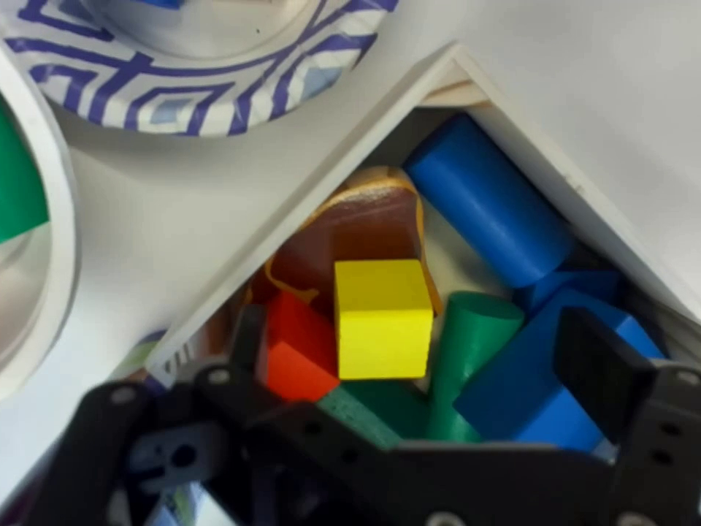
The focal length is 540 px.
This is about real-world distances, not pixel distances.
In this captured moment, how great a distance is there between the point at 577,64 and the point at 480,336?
0.106 m

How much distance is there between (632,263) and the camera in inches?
6.97

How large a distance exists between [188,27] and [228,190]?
0.200 feet

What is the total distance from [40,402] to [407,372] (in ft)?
0.565

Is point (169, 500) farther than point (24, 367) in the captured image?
No

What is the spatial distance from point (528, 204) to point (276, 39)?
0.348 feet

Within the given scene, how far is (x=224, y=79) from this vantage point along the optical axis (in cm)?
18.1

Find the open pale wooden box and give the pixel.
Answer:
(305, 207)

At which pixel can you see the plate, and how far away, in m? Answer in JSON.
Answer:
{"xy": [166, 103], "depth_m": 0.168}

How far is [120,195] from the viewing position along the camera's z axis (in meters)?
0.211

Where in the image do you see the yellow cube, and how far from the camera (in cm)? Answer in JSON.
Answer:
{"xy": [385, 322], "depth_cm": 17.1}

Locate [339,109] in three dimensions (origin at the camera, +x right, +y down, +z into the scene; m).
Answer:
(-0.004, -0.059, 0.206)

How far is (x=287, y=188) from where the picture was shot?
21.3 cm

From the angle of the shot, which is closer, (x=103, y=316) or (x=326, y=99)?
(x=326, y=99)

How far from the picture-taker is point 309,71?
0.164 metres

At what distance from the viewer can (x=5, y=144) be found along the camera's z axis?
0.172m

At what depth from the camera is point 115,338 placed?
0.228 meters

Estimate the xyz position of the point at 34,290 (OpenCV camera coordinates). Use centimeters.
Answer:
(-12.5, 1.1, 20.2)

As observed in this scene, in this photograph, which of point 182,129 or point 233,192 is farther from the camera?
point 233,192

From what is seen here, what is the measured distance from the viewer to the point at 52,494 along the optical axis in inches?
3.13
